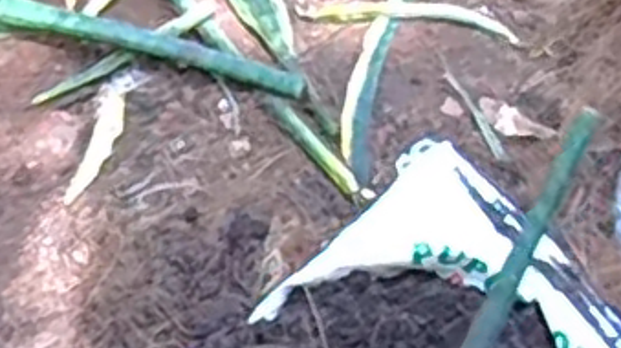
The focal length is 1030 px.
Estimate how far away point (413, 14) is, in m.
0.86
